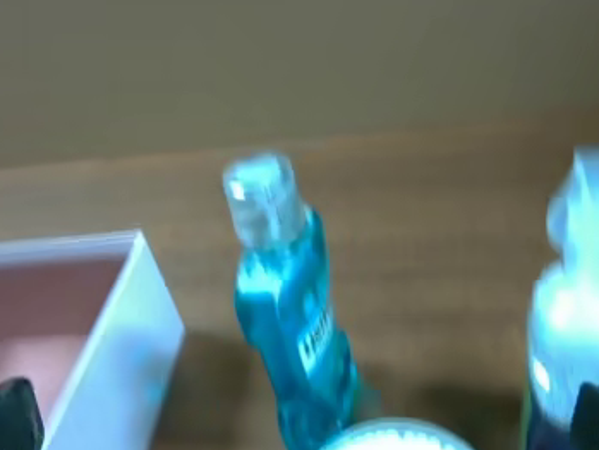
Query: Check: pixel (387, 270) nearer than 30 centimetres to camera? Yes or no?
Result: no
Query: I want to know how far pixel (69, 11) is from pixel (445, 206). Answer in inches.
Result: 16.7
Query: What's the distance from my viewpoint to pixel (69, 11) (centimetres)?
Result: 56.9
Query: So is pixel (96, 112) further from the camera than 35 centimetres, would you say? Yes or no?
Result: yes
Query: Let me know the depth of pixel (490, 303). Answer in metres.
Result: 0.384
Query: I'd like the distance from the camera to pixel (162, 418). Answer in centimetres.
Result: 36.4
